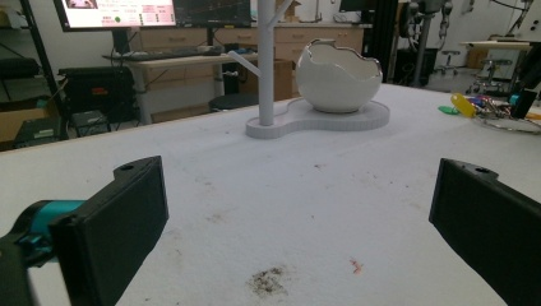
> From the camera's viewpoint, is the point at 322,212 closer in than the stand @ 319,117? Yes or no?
Yes.
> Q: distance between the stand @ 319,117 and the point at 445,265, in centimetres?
27.5 cm.
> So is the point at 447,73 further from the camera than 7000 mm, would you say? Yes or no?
No.
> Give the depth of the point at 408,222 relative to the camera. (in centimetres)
21.3 cm.
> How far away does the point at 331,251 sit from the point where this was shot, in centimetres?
18.6 cm.
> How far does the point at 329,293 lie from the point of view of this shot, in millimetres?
157 mm.
